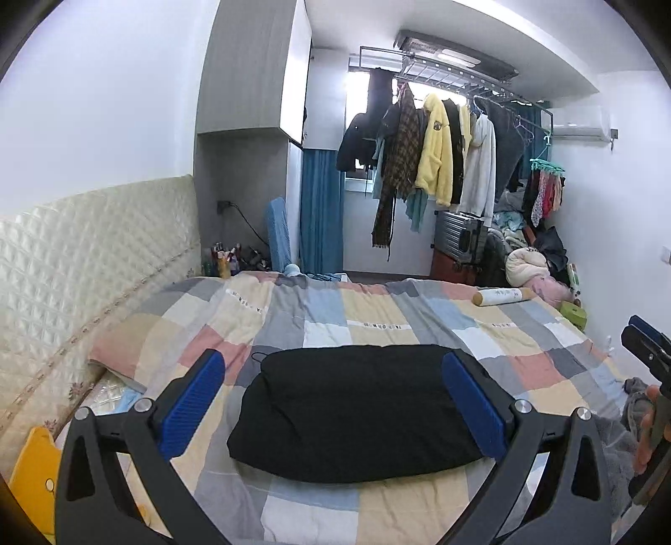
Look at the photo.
**How far is the blue curtain at (321, 210) from me, looking through this camera?**
2.25 meters.

**Tell me how far it is between the rack at (453, 71) and the silver suitcase at (459, 239).**
1.39 meters.

**From the camera, how far is the point at (470, 237)?**
1.92 meters.

**Is the roll pillow at (501, 297) at less than 2 meters from the camera? True or false?**
True.

**So how far is the yellow jacket at (436, 155) from the point at (355, 335)?**
1.15 meters.

